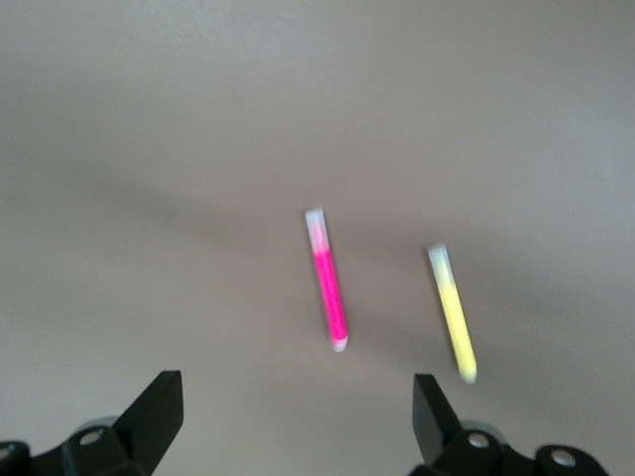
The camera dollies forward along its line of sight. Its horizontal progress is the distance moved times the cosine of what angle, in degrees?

around 73°

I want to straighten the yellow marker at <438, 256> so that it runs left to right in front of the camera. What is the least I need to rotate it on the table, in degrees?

around 71°

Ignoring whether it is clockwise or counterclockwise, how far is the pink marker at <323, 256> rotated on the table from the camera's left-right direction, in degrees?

around 79°

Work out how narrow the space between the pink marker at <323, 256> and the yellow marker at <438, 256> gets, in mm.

around 82 millimetres

